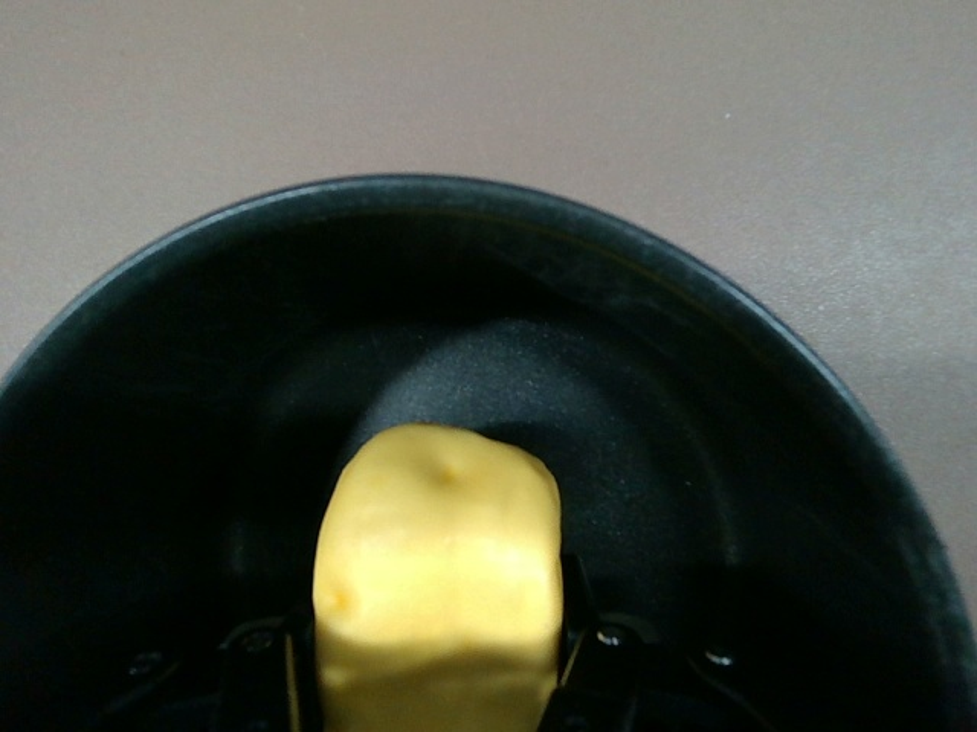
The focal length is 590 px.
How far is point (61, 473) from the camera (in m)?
0.110
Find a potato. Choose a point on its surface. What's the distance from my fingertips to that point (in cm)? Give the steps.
Where the fingertips would meet: at (453, 583), depth ≈ 16.4 cm
Potato: at (437, 587), depth ≈ 11.7 cm
Ahead = object depth - fingertip depth = 11.7 - 16.4 = -4.7 cm
Right of the fingertips ≈ 0.0 cm
Down from the fingertips ≈ -1.6 cm
Total distance = √(ahead² + right² + down²) = √((-4.7)² + 0.0² + (-1.6)²) = 5.0 cm
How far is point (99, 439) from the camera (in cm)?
11.6
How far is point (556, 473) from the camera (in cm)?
16.9
